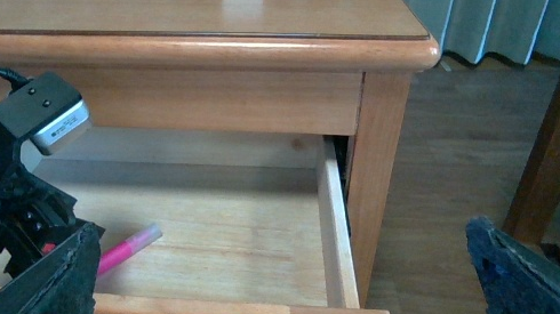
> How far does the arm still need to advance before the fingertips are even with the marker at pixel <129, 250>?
Approx. 9.3 inches
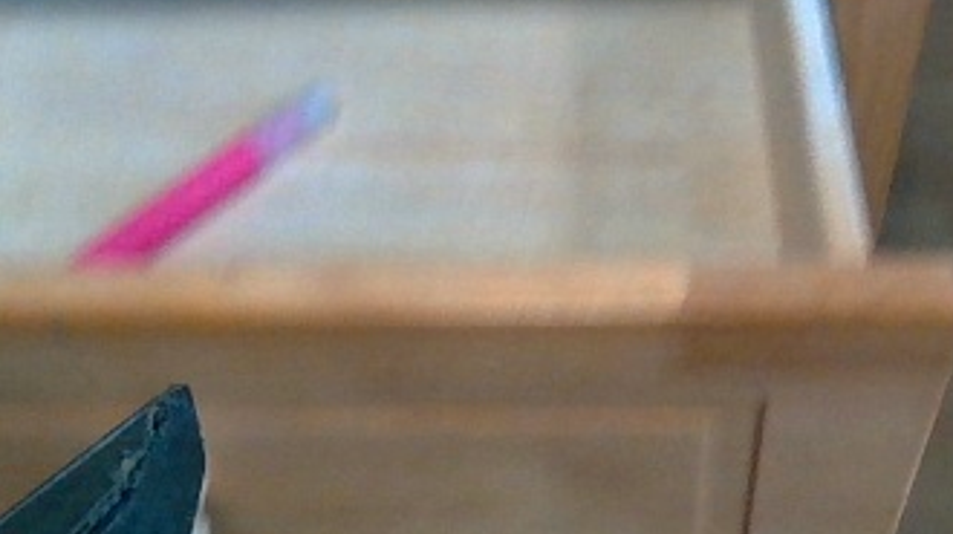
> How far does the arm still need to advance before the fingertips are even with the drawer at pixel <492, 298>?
Approx. 4.5 inches
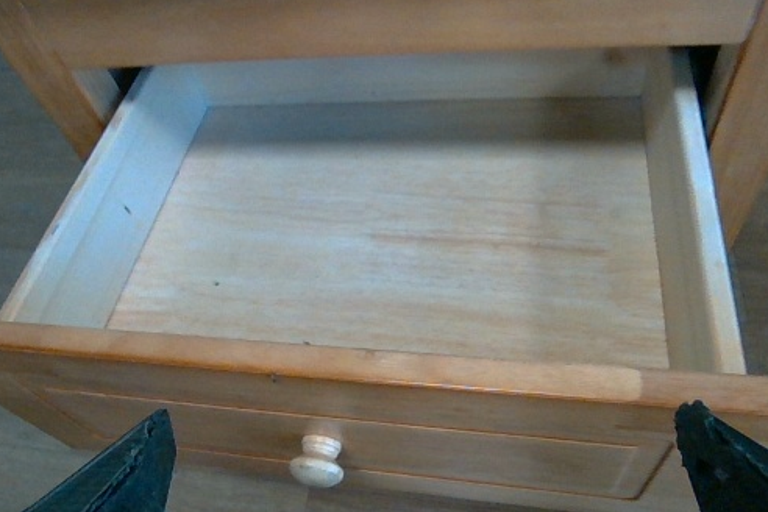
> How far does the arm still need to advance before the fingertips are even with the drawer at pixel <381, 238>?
Approx. 11.4 inches
